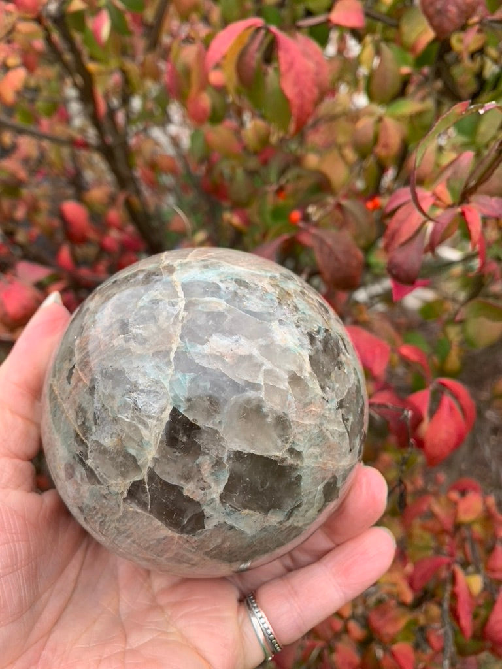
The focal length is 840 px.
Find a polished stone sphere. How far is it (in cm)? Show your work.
Pixel: (202, 411)
Edges: (122, 556), (283, 270)
Apparent size = √((283 − 122)² + (556 − 270)²) = 328 px
Actual size ≈ 8.1 cm
Distance = focal length × actual size / apparent size = 840 × 8.1 / 328 = 20.7 cm
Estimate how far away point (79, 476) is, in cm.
20.9
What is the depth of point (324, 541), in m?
0.258
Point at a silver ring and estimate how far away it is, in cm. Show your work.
Pixel: (261, 628)
Edges: (248, 594), (273, 656)
Apparent size = √((273 − 248)² + (656 − 594)²) = 67 px
Actual size ≈ 1.9 cm
Distance = focal length × actual size / apparent size = 840 × 1.9 / 67 = 23.8 cm
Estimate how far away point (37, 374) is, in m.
0.256
